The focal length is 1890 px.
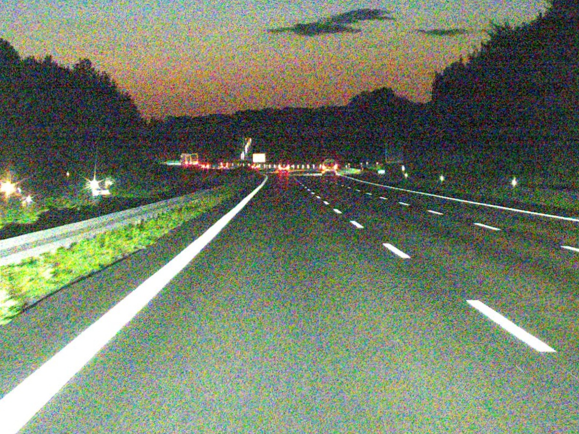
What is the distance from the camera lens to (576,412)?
1207 centimetres

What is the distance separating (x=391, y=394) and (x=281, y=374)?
4.62 ft

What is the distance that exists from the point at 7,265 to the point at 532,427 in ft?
33.3

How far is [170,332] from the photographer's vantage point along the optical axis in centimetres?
1747

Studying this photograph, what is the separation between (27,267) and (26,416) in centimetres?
1230

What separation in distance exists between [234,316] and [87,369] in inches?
198

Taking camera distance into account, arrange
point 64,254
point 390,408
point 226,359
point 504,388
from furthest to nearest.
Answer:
1. point 64,254
2. point 226,359
3. point 504,388
4. point 390,408

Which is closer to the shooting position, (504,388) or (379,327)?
(504,388)

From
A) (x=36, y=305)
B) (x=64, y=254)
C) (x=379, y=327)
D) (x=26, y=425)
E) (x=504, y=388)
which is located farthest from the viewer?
(x=64, y=254)

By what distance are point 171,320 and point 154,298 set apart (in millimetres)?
3058

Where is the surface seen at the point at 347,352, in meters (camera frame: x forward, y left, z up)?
(15.78, -0.48, -1.12)

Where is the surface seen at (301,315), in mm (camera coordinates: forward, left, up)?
(19387, -116, -1009)

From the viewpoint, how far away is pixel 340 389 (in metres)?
13.1

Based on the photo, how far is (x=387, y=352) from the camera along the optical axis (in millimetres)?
15840

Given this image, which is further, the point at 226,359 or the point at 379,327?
the point at 379,327

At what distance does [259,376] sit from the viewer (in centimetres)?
1391

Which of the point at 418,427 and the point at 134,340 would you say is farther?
the point at 134,340

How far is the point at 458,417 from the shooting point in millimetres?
11789

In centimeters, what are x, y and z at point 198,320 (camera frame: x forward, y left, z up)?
(1898, 92, -103)

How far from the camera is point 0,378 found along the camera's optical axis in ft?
44.5

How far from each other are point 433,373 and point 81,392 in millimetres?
2876

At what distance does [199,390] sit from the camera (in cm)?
1298

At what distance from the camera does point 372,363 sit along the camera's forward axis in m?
15.0
